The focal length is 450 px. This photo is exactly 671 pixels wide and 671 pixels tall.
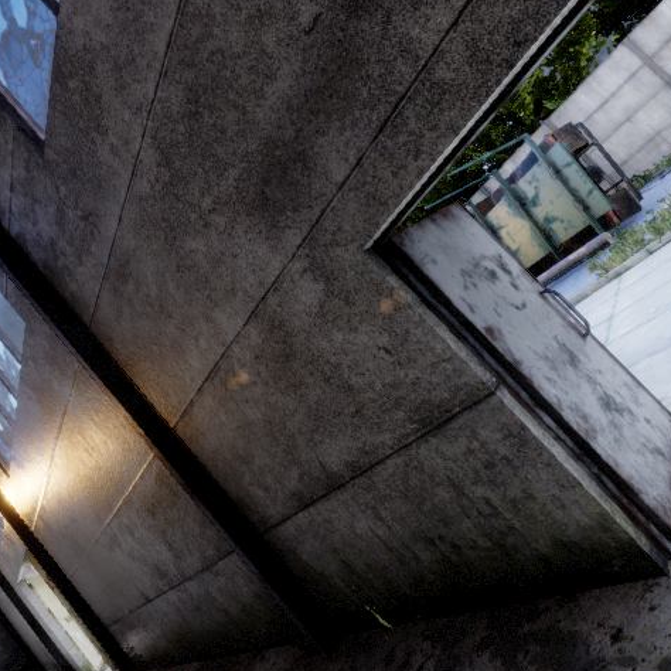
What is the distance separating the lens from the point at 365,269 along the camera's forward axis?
2497 millimetres

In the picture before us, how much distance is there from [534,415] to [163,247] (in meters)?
2.71

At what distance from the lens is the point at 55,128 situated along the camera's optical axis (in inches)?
135

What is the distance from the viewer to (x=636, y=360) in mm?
4868

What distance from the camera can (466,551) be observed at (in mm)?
2926

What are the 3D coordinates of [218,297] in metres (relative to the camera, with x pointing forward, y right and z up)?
(3.22, -0.85, 0.27)

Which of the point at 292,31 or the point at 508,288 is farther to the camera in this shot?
the point at 508,288

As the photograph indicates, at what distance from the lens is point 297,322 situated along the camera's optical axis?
2.91 m

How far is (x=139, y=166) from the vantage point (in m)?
3.11

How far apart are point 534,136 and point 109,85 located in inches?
667

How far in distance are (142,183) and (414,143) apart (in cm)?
204

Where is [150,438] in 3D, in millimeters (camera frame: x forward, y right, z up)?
(4168, -1766, -980)

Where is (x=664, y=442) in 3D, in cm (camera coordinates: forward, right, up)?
(298, 205, -68)

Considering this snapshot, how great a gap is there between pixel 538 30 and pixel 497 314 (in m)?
1.43

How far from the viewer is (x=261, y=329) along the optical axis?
3111mm

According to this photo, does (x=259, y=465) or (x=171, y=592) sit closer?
(x=259, y=465)

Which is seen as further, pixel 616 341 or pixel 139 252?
pixel 616 341

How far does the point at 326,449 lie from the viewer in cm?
325

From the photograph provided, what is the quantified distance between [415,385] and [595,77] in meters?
16.9

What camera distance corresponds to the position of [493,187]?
58.9 feet

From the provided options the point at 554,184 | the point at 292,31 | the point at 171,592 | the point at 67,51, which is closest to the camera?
the point at 292,31

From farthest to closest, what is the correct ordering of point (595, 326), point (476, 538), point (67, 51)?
point (595, 326) → point (67, 51) → point (476, 538)

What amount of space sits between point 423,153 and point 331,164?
19.4 inches
